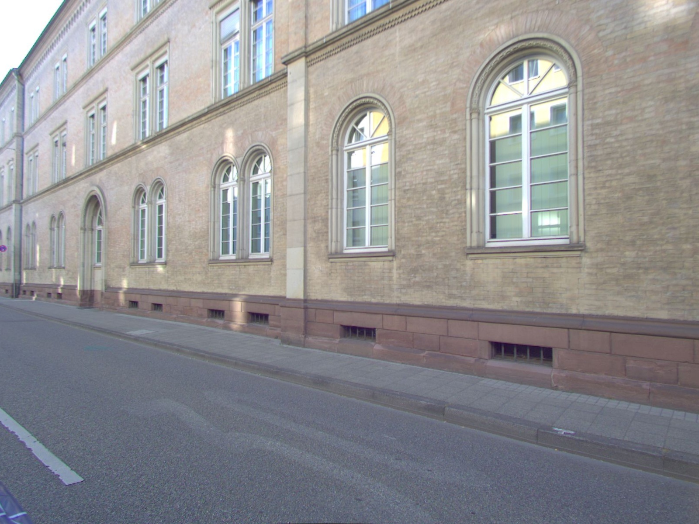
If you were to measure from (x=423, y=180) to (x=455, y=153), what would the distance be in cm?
63

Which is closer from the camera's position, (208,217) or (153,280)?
(208,217)

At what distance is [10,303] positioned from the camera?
76.9 ft

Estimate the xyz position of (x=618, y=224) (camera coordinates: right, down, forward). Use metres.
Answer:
(3.19, -0.44, 5.33)

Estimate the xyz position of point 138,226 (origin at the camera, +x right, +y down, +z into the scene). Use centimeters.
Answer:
(-765, -125, 1544)

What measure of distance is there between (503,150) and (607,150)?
1764 mm

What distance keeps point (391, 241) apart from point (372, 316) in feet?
4.89

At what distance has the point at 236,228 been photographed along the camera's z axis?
11.0 meters

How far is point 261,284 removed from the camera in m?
10.3

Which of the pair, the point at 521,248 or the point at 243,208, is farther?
the point at 243,208

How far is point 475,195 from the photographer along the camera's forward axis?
6532 millimetres

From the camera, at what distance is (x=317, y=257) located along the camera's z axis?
8.63 meters

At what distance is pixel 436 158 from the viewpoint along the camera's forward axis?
6.95m

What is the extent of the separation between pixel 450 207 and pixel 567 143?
183cm

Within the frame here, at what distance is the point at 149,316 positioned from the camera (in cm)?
1389

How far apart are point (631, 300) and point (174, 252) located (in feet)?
38.7

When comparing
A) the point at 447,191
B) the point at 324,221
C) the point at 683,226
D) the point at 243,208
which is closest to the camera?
the point at 683,226

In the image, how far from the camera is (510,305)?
616 cm

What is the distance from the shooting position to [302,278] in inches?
345

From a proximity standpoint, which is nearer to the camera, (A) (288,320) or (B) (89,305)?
(A) (288,320)

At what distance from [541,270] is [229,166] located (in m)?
8.66

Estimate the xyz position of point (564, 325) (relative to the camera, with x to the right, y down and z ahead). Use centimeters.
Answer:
(270, 78, 564)

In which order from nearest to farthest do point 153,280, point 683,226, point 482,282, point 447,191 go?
1. point 683,226
2. point 482,282
3. point 447,191
4. point 153,280
